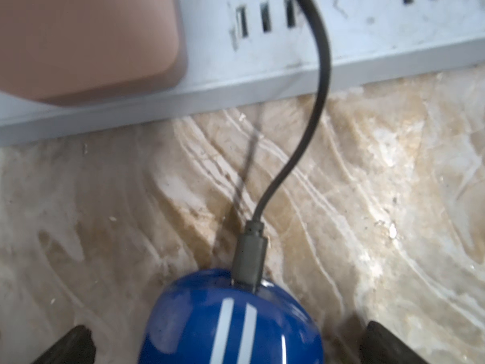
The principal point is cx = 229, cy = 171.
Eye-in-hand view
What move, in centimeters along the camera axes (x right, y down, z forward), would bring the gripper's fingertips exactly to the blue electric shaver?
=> [0.1, -1.1, -2.7]
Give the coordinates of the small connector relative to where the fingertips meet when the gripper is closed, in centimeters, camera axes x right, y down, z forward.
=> [0.6, -2.9, -1.5]
